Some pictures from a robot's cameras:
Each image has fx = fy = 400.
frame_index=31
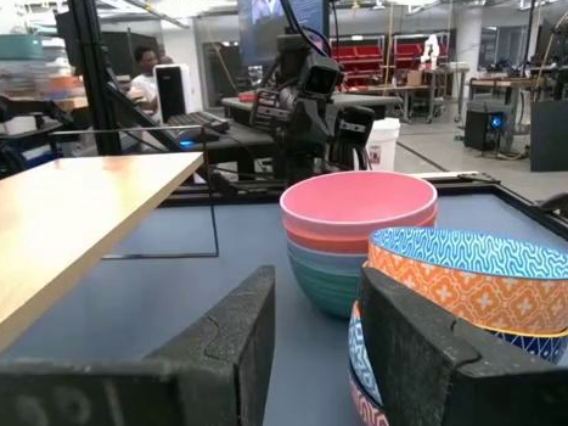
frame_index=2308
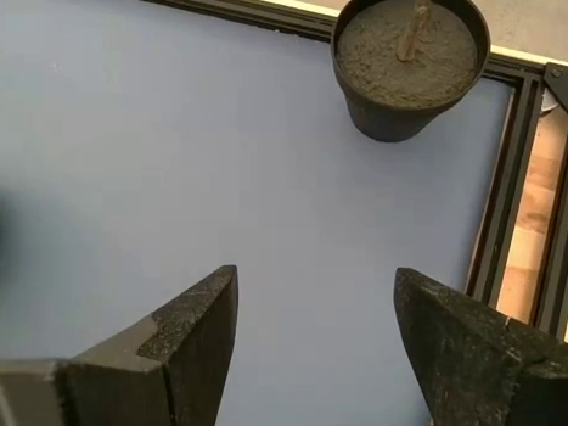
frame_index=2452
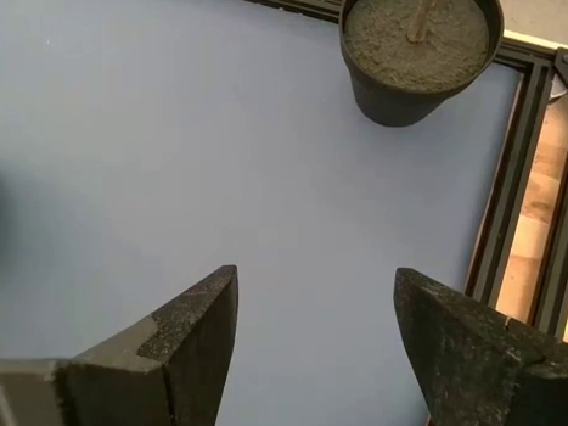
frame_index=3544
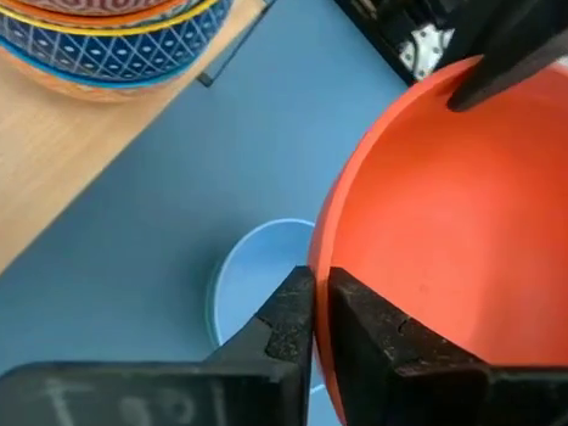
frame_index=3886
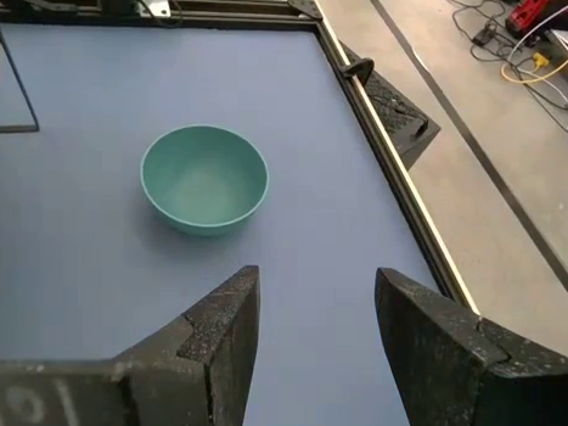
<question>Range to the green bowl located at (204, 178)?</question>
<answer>529 millimetres</answer>
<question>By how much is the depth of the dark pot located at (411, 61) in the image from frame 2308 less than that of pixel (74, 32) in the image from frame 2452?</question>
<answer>110 millimetres</answer>
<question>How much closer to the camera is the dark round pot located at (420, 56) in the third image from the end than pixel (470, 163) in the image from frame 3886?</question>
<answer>1583 millimetres</answer>
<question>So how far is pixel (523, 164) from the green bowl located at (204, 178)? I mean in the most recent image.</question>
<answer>1962 millimetres</answer>
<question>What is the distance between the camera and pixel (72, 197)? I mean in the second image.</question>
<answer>398 millimetres</answer>
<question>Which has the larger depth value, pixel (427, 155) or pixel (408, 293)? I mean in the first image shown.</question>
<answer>Pixel (427, 155)</answer>
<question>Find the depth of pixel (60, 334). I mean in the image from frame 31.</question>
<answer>384 millimetres</answer>
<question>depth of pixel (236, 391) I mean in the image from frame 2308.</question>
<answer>336 millimetres</answer>
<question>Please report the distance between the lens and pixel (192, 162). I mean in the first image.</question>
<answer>476 millimetres</answer>
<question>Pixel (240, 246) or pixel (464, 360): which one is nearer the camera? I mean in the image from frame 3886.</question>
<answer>Pixel (464, 360)</answer>
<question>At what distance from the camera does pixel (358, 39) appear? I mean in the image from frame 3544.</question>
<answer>533 millimetres</answer>
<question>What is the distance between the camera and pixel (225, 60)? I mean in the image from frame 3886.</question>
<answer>689 millimetres</answer>
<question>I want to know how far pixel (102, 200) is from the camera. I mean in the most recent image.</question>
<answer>491 millimetres</answer>
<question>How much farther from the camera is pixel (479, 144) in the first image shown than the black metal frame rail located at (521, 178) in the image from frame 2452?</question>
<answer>3976 millimetres</answer>
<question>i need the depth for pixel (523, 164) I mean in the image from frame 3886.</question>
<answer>1976 millimetres</answer>
